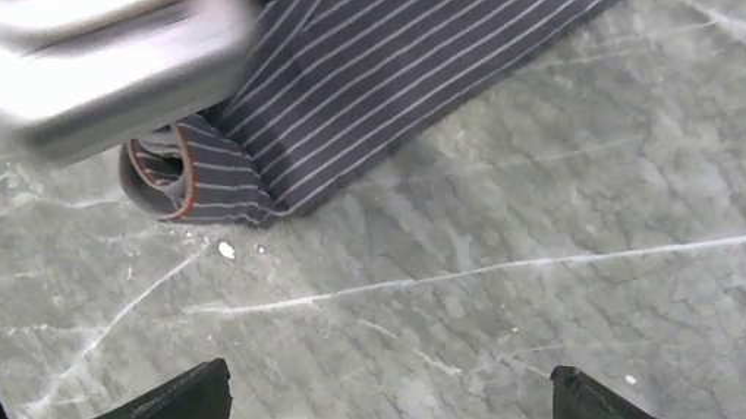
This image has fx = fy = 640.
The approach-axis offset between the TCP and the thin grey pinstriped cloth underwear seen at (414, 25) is 15.5 centimeters.
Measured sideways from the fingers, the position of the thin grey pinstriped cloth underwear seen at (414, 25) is 0.7 centimeters right.
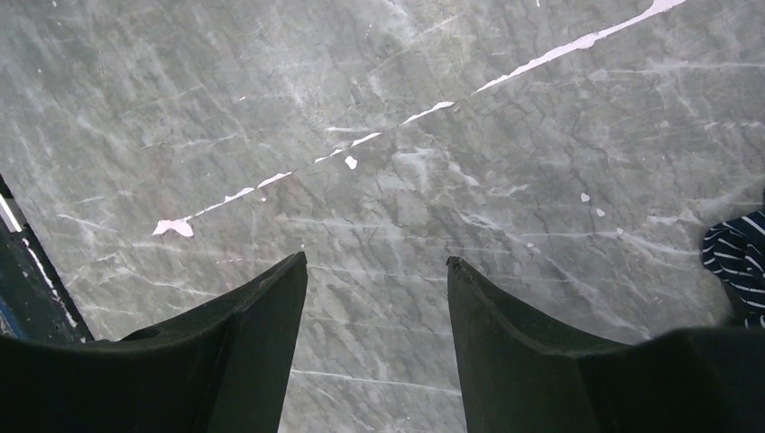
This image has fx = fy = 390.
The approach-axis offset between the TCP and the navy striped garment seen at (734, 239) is 1.9 centimeters.
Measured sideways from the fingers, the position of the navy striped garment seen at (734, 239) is 15.6 centimeters right.
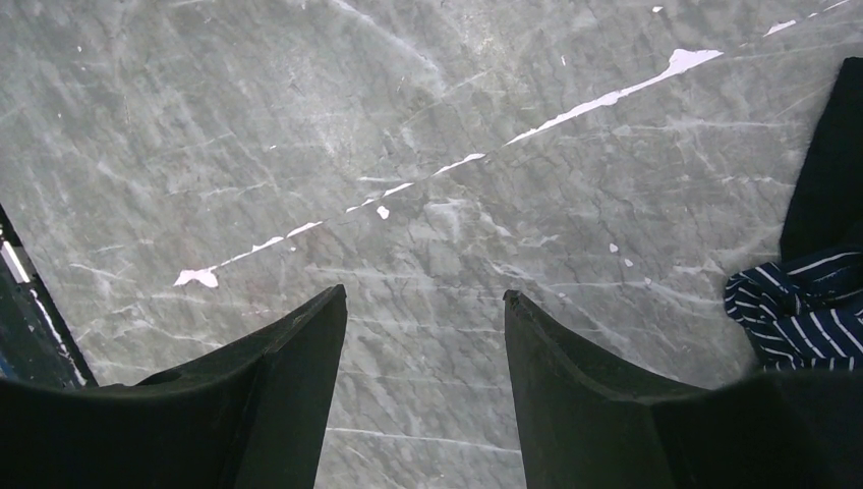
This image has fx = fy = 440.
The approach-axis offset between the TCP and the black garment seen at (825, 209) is 5.5 centimeters.
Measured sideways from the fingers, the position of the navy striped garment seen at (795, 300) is 15.8 centimeters right.
